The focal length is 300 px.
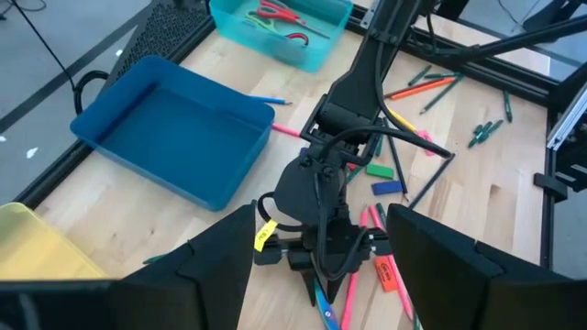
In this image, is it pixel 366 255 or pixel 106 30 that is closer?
pixel 366 255

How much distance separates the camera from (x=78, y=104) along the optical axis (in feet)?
4.057

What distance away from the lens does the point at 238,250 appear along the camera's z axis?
0.082 metres

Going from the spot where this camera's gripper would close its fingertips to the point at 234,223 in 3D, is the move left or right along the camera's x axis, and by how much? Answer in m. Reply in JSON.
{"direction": "left", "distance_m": 0.028}

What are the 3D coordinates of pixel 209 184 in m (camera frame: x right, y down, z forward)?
(-0.137, 0.027, 0.473)

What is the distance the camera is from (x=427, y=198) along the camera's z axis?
0.503 m

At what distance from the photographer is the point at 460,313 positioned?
67 mm

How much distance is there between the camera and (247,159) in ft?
1.419

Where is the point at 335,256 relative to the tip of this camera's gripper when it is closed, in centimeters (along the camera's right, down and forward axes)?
(3.3, 7.8, 21.5)

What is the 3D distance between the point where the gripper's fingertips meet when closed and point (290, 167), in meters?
0.185

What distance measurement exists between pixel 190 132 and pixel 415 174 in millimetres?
403

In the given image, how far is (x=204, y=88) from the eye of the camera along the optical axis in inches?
20.08

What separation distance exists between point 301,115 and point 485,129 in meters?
0.369

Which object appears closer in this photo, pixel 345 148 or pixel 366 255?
pixel 345 148

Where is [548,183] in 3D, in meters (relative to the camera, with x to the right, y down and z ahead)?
(0.459, 0.029, 0.533)

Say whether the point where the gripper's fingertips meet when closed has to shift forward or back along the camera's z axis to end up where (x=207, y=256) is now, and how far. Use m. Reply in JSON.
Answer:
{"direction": "back", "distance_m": 0.043}

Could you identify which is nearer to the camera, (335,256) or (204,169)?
(335,256)

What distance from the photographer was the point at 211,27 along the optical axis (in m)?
0.642

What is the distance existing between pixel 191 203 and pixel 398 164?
13.97 inches

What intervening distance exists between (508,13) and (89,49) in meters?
3.047

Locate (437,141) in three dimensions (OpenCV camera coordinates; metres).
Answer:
(0.269, -0.050, 0.563)

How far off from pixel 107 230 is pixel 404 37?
46.2cm

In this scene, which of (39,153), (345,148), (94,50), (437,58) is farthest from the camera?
(94,50)

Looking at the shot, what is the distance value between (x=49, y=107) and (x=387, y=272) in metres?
1.821

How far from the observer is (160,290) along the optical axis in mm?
45

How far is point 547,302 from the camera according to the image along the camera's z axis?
47 millimetres

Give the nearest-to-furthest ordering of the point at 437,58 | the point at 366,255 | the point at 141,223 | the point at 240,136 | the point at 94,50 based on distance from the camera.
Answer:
1. the point at 366,255
2. the point at 141,223
3. the point at 240,136
4. the point at 437,58
5. the point at 94,50
